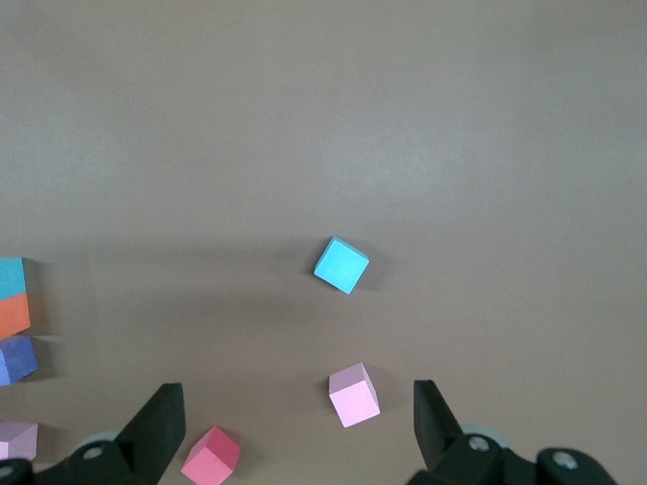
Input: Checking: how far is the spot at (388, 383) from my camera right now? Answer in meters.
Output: Approximately 0.650 m.
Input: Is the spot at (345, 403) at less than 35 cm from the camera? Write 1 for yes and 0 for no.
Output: 0
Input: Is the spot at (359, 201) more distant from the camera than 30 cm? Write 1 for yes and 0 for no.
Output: 1
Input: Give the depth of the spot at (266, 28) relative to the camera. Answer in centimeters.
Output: Approximately 58.5 cm.
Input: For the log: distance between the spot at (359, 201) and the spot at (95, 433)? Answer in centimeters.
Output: Approximately 59.6 cm.
